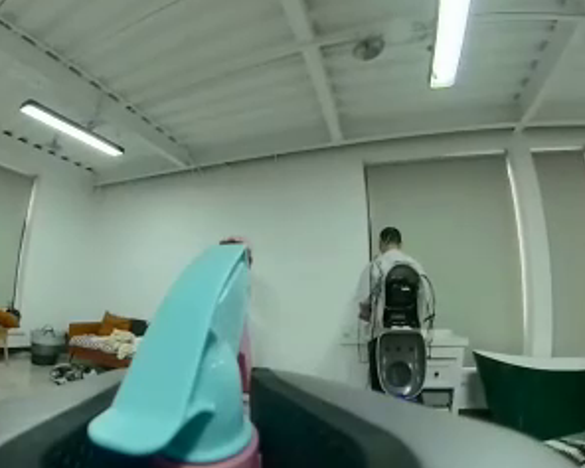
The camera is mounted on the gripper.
The camera sees the point at (x=279, y=224) at a depth of 329 centimetres.
The Euclidean distance from the point at (x=433, y=257) to the point at (x=36, y=378) measures 418 centimetres.
Looking through the camera, the point at (x=370, y=243) is about 307 centimetres away.
The camera sees the point at (x=433, y=257) at a depth of 292 centimetres.
From the lens, the point at (x=42, y=97) is about 212 centimetres away.
The camera depth at the point at (x=400, y=206) is 308 centimetres.
